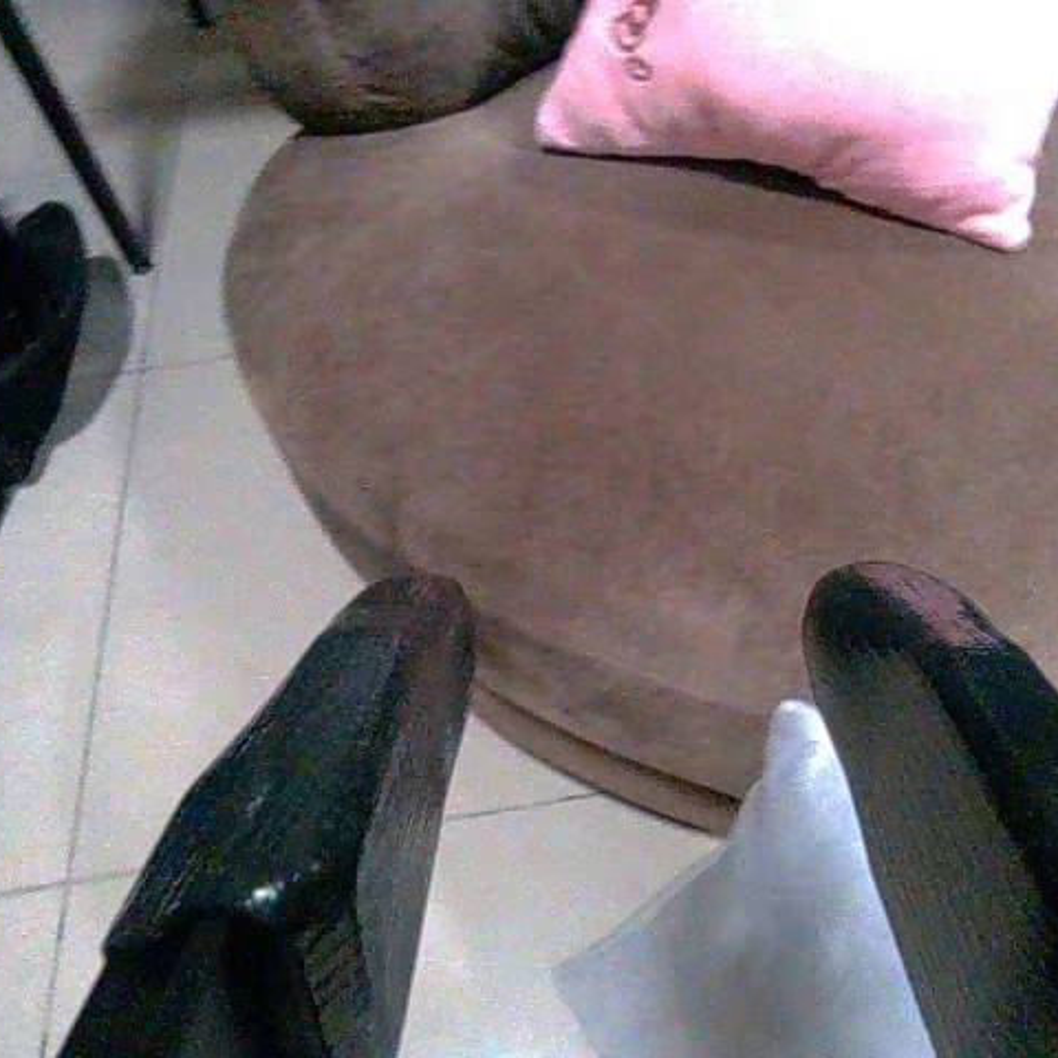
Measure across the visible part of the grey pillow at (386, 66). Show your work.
Actual size ≈ 19.6 cm
Edges: (252, 66), (536, 66)
Size in the image = 536 - 252 = 284 px
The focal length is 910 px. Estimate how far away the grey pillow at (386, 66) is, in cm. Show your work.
Depth = focal length · actual size / size in the image = 910 · 19.6 / 284 = 62.8 cm
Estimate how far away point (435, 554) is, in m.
0.453
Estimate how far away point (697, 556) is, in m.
0.415
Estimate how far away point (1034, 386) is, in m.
0.436
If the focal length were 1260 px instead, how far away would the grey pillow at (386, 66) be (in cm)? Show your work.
Depth = focal length · actual size / size in the image = 1260 · 19.6 / 284 = 87.0 cm
